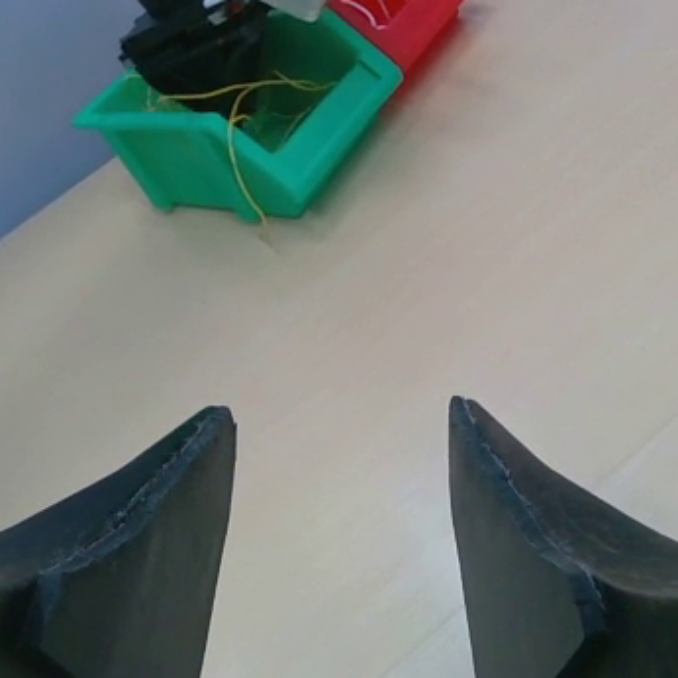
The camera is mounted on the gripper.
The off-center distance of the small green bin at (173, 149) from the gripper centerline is 11cm left.
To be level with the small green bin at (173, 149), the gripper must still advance 29cm.
